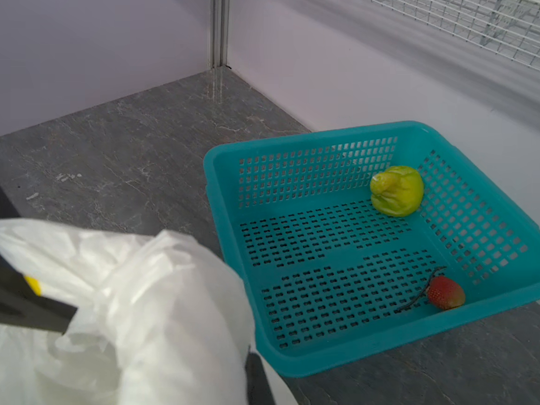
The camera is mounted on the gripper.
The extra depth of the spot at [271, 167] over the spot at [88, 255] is thirty-seven centimetres.
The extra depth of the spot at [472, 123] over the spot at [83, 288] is thirty-nine centimetres.
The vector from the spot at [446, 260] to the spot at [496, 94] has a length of twenty-one centimetres.
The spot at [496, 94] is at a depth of forty-three centimetres.
